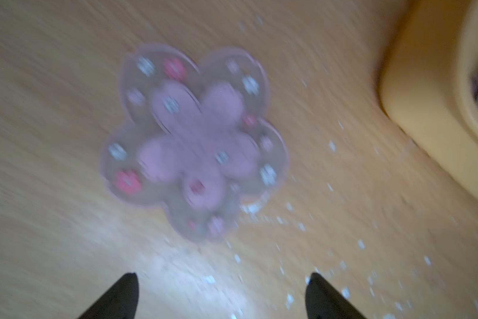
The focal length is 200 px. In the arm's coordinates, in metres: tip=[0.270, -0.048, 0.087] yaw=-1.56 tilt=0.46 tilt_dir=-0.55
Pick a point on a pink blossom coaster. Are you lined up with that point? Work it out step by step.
Pink blossom coaster: at (196, 151)
Spot straight below the gripper: (189, 222)
Error right in the image ≈ 0.006 m
Error up in the image ≈ 0.058 m
Image right, in the arm's axes = (cos(yaw), sin(yaw)) = (cos(-1.56), sin(-1.56)) = (0.011, -1.000)
Image up, in the arm's axes = (-sin(yaw), cos(yaw)) = (1.000, 0.011)
Move = error right × image right + error up × image up = 0.006 × (0.011, -1.000) + 0.058 × (1.000, 0.011) = (0.058, -0.005) m
New position = tip + move = (0.270, -0.048) + (0.058, -0.005) = (0.328, -0.053) m
Length of the move = √(0.058² + (-0.005)²) = 0.058 m
Lined up (within 0.02 m)? 0.058 ≥ 0.02, so no
